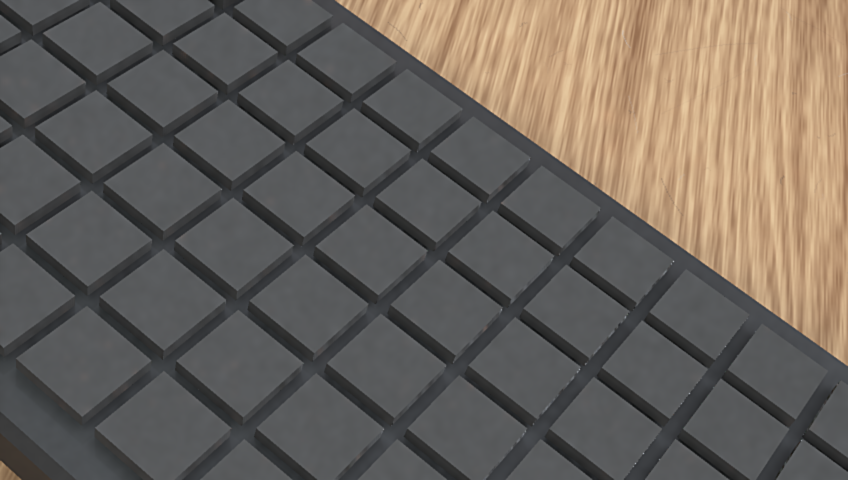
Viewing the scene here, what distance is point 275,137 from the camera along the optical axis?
0.258 meters

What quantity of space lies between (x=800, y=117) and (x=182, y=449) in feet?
0.643

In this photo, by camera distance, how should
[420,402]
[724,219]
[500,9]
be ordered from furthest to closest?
[500,9], [724,219], [420,402]

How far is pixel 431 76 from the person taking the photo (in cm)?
28.5

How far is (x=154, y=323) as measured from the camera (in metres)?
0.223

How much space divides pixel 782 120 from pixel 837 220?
0.034 meters

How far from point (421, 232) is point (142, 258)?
0.055 m

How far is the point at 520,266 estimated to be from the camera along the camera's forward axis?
0.824 feet

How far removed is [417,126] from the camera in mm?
269

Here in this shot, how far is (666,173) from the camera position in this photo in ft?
0.995

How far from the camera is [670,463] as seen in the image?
0.754 feet

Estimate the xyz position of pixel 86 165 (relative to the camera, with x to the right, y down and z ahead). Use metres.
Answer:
(-0.065, -0.014, 0.242)

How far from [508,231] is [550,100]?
0.064 m

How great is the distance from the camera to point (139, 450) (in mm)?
207

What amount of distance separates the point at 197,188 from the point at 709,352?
107mm

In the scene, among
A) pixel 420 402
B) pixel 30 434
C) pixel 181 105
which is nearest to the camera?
pixel 30 434

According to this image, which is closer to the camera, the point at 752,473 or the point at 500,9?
the point at 752,473

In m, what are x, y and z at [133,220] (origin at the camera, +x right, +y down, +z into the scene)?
(-0.056, -0.004, 0.240)

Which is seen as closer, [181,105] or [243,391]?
[243,391]

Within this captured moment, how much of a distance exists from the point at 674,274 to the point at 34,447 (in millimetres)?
133

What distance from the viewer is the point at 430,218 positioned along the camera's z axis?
254 millimetres

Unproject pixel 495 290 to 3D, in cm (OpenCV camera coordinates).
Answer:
(1.4, 1.0, 24.7)
